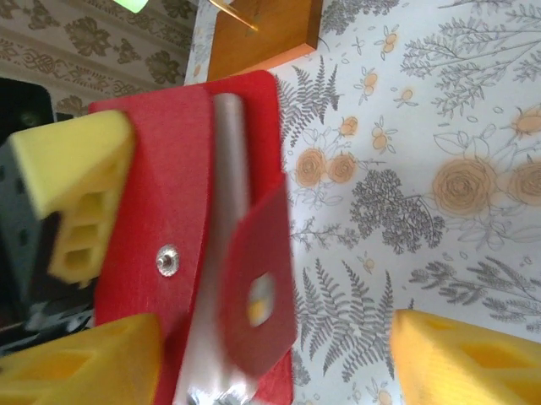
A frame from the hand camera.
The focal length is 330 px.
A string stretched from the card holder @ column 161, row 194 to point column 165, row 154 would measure 12 mm.
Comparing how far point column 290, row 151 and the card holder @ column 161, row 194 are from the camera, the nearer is the card holder @ column 161, row 194.
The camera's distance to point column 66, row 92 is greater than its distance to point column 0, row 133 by 406 mm.
